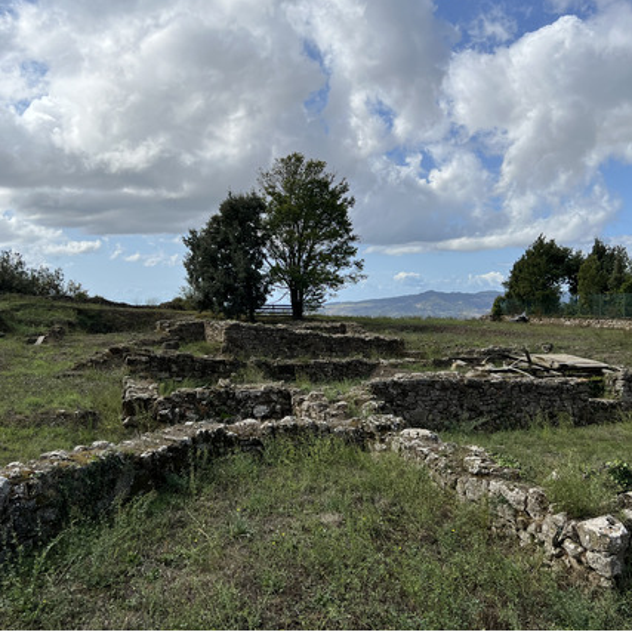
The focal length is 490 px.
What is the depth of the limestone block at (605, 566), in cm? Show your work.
Edges: (584, 559), (622, 568)
Physical size ≈ 32.0 cm
Apparent size = √((622 − 584)² + (568 − 559)²) = 39 px
Depth = focal length × physical size ÷ apparent size = 490 × 32.0 ÷ 39 = 402.1 cm
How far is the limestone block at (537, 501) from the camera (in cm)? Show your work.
Edges: (536, 487), (536, 517)
Physical size ≈ 29.0 cm
Apparent size = 517 − 487 = 30 px
Depth = focal length × physical size ÷ apparent size = 490 × 29.0 ÷ 30 = 473.7 cm
